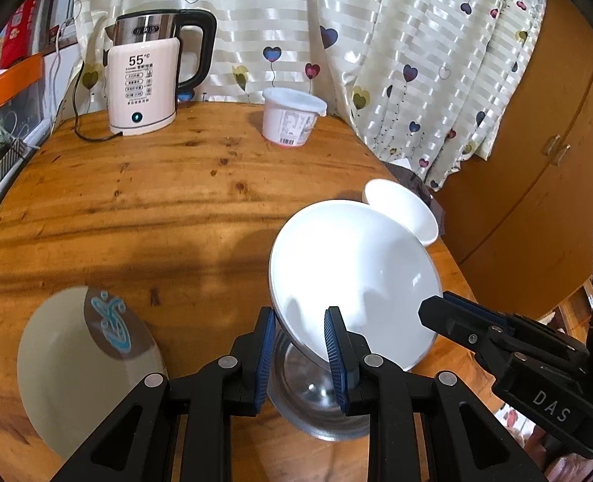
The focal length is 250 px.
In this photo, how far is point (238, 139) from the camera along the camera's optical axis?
0.412 m

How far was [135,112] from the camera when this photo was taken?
1.060 feet

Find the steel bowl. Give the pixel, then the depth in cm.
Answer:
(315, 400), 16.7 cm

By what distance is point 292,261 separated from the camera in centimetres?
14.0

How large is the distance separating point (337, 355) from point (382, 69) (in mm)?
723

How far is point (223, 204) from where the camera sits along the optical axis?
294mm

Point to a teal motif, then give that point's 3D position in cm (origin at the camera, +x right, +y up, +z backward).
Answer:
[117, 329], at (-13.7, -6.5, -14.2)

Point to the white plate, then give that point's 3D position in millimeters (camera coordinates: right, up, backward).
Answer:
[350, 271], at (39, -22, -171)

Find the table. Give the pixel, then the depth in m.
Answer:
(138, 206), 0.255 m

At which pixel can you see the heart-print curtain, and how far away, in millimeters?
[379, 63], 521 millimeters

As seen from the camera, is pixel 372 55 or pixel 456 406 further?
pixel 372 55

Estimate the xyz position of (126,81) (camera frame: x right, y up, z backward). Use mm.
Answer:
(-281, 270, -271)

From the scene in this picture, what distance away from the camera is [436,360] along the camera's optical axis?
229mm

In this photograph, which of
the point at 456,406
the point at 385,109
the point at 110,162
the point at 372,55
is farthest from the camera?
the point at 385,109

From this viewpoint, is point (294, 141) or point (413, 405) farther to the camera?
point (294, 141)

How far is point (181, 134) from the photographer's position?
15.08 inches

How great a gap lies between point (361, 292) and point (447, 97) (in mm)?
879

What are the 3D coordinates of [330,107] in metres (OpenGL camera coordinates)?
(0.098, 0.393, -0.645)

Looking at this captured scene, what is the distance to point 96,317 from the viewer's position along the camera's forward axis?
0.462 ft

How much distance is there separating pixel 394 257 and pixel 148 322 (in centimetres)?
21.1

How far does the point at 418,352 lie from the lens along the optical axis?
0.399ft

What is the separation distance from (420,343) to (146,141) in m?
0.468
